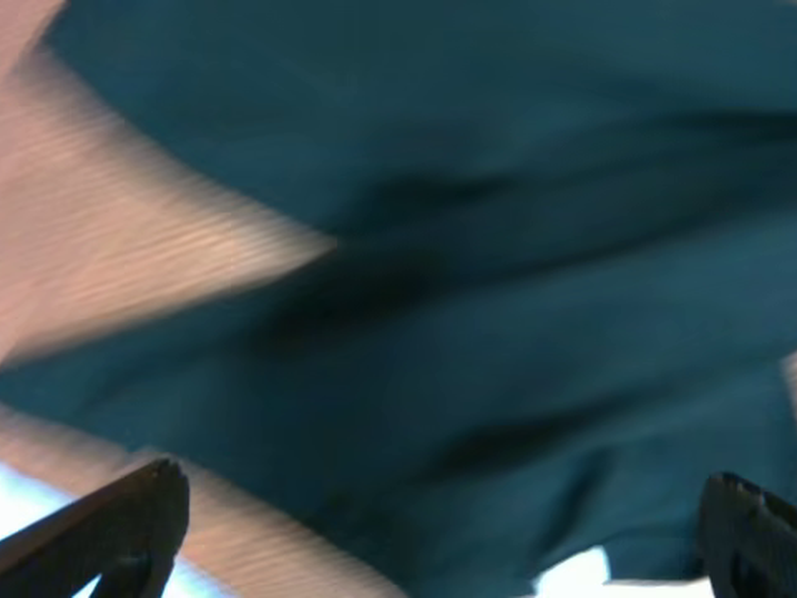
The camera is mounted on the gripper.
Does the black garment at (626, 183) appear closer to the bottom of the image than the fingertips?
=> no
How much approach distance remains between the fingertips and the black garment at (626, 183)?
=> about 8.1 in
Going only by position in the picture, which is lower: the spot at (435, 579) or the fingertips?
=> the spot at (435, 579)
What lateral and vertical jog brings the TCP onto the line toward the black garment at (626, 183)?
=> 3.7 in right, then 0.2 in up
